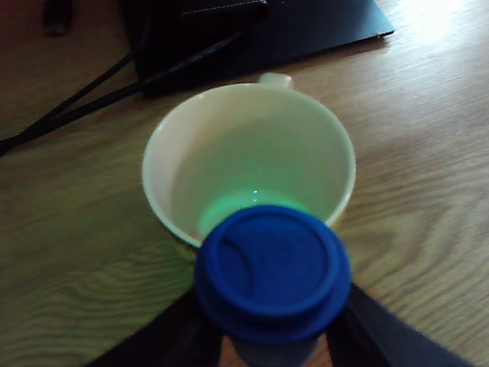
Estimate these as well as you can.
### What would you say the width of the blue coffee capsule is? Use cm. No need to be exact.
3 centimetres

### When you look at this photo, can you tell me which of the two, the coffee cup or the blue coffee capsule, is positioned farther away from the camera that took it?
the coffee cup

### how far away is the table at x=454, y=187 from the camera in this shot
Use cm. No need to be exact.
25 centimetres

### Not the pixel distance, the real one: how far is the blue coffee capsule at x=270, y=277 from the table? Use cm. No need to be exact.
20 centimetres

